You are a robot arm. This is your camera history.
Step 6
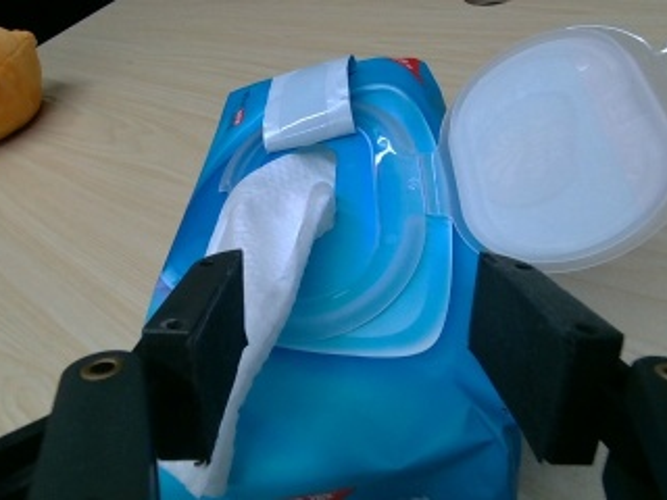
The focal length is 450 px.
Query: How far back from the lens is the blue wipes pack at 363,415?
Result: 11.7 cm
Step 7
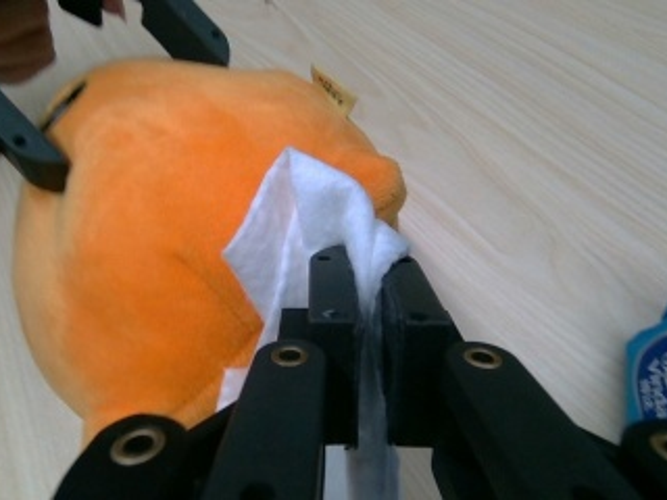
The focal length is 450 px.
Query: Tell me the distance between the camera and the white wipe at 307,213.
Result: 9.9 cm
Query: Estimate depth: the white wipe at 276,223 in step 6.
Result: 14.8 cm
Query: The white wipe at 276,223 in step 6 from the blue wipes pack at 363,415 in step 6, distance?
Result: 6.6 cm
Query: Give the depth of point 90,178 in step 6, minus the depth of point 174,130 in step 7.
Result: 21.7 cm
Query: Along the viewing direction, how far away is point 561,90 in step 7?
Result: 26.4 cm
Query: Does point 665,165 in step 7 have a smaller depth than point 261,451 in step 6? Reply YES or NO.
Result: NO
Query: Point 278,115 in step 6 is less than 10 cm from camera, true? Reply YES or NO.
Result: NO
